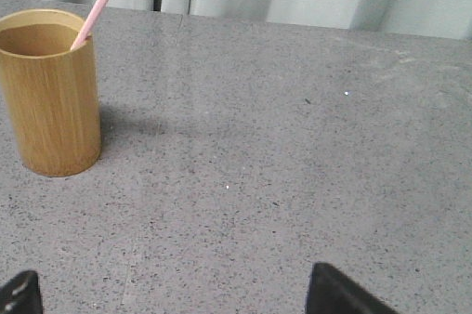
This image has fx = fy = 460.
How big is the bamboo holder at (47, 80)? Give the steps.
Actual size ≈ 14.7 cm
Opposite edges: (30, 10), (77, 172)
Apparent size = sqrt((77 - 30)^2 + (172 - 10)^2) = 169 px
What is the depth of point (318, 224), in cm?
41.0
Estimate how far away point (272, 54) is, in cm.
61.3
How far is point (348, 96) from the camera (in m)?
0.553
